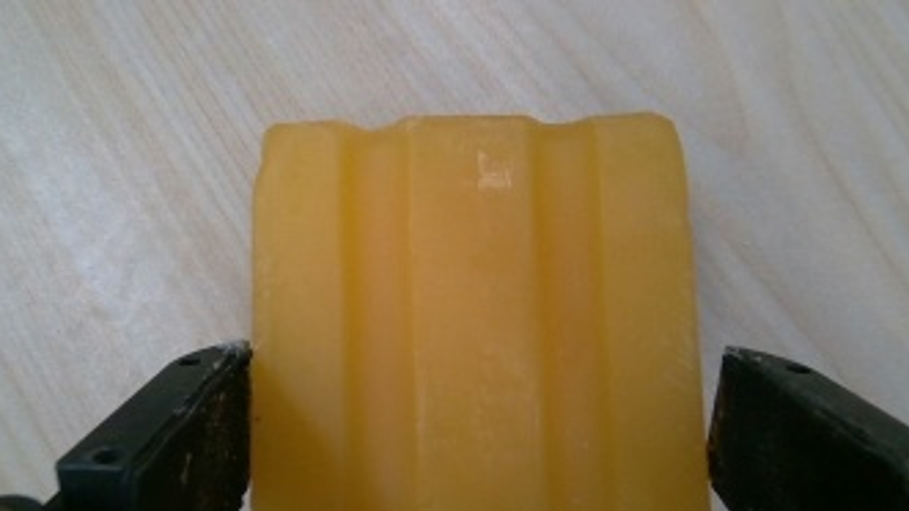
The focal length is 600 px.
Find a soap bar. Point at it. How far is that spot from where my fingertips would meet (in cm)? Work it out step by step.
Where the fingertips would meet: at (469, 364), depth ≈ 11.2 cm
Soap bar: at (481, 493), depth ≈ 7.8 cm
Ahead = object depth − fingertip depth = 7.8 − 11.2 = -3.4 cm
Right of the fingertips ≈ -0.1 cm
Down from the fingertips ≈ 1.5 cm
Distance = √(ahead² + right² + down²) = √((-3.4)² + (-0.1)² + 1.5²) = 3.7 cm
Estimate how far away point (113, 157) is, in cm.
12.8
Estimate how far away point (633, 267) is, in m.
0.08
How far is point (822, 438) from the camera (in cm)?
7.0
